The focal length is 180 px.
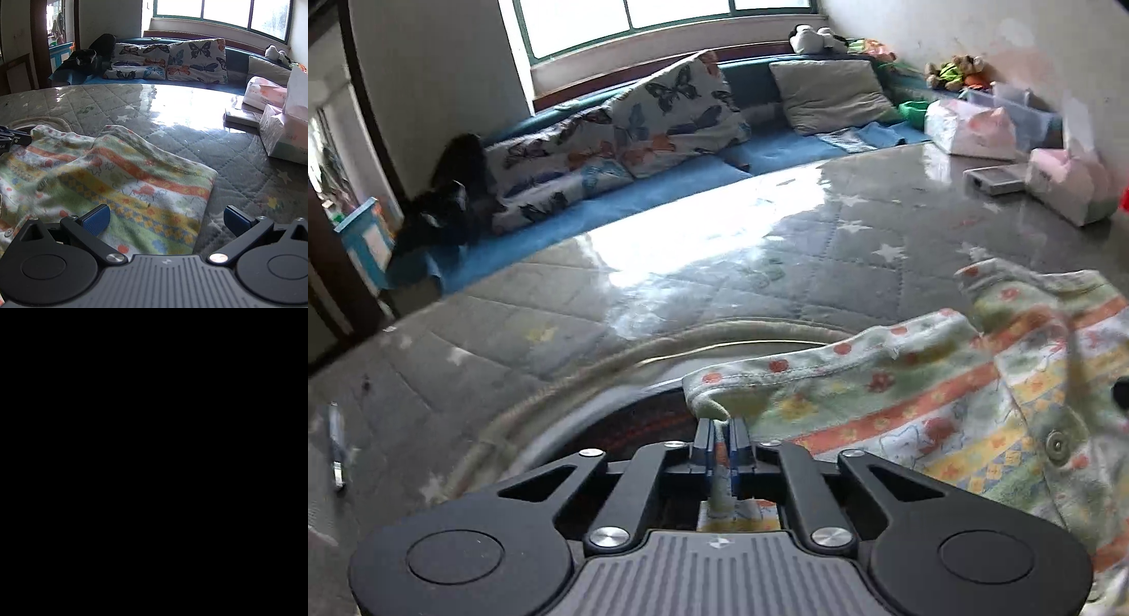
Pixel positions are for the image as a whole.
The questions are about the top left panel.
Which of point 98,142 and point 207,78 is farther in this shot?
point 207,78

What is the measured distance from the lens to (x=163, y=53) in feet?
4.915

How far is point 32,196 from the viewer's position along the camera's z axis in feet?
0.478

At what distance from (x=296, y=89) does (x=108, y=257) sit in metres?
0.303

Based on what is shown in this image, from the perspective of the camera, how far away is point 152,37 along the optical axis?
1638 millimetres

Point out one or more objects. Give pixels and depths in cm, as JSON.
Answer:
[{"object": "small patterned garment", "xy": [124, 180], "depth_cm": 18.1}, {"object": "flat book", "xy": [240, 117], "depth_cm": 28.9}, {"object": "pink tissue pack", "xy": [265, 93], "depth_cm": 32.5}, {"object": "quilted grey table cover", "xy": [249, 166], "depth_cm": 20.9}, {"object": "tissue box", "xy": [297, 139], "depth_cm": 18.9}]

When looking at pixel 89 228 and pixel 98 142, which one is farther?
pixel 98 142

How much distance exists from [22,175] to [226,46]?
2018 millimetres

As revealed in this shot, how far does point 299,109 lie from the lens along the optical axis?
0.202 meters

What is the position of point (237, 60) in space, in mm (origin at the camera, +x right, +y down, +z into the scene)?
(825, -971, 1471)

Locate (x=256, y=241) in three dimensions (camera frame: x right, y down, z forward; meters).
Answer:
(0.046, 0.039, 0.062)

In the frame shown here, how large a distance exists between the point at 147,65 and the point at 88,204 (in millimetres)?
1647

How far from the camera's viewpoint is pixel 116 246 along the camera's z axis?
4.99 inches

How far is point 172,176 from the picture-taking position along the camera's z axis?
0.625ft

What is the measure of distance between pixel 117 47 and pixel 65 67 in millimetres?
609

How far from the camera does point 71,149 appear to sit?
226 millimetres

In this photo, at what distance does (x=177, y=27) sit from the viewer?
1.945 m

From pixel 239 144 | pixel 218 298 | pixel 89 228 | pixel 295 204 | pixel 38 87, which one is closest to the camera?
pixel 218 298
